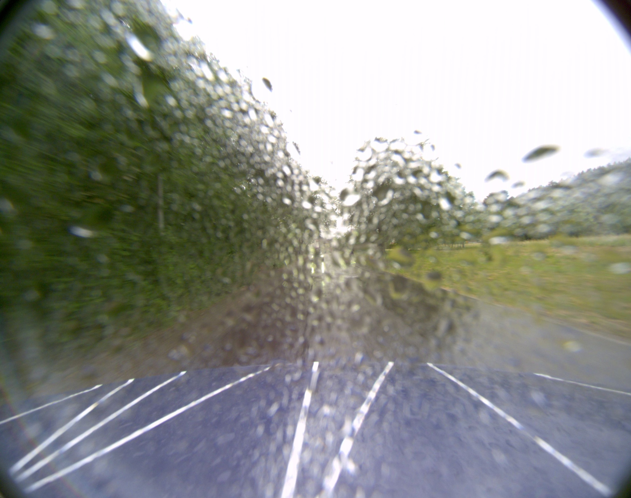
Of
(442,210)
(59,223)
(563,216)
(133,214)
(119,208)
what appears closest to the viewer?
(59,223)

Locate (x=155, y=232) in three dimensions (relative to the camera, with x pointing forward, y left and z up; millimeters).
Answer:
(4492, 3260, 388)

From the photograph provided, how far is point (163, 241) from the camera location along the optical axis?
4.49 meters

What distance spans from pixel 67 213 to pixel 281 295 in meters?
6.22

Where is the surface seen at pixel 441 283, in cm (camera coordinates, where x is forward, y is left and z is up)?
(927, -521, -136)

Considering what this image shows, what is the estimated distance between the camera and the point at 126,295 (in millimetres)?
3813

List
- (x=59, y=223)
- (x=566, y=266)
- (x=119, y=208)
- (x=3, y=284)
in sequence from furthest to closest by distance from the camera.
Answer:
(x=566, y=266), (x=119, y=208), (x=59, y=223), (x=3, y=284)

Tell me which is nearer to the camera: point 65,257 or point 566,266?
point 65,257

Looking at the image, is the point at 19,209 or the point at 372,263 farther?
the point at 372,263

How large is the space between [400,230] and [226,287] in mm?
20341

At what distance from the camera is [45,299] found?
8.49ft

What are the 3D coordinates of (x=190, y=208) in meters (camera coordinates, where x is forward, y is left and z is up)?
(5.34, 3.06, 1.03)

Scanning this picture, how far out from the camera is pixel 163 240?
14.7 ft

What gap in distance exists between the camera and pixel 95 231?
3.34m

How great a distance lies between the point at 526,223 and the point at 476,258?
6231 cm

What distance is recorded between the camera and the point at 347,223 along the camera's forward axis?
97.7 ft

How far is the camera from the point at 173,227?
5.02 metres

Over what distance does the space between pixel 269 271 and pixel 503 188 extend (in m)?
83.6

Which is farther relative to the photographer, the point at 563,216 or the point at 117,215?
the point at 563,216

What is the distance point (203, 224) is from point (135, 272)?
2120mm

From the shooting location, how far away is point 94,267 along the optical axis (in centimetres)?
304

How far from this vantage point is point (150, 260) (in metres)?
4.32

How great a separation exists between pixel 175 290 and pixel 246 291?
4003 mm
